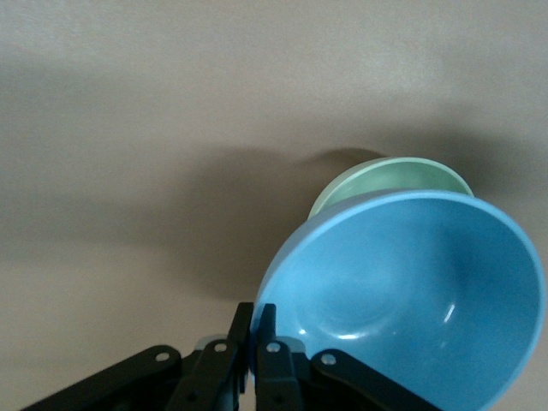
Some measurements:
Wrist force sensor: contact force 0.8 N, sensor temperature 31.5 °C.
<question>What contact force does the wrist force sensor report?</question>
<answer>The wrist force sensor reports a contact force of 0.8 N.</answer>
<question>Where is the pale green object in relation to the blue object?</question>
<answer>The pale green bowl is next to the blue bowl, partly hidden behind it.</answer>
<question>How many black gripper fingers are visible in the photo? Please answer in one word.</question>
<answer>Two</answer>
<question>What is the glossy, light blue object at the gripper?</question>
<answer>A bowl</answer>
<question>From where the camera stands, is the point at column 335, row 110 or the blue bowl near column 411, row 291 closer?</question>
<answer>blue bowl near column 411, row 291</answer>
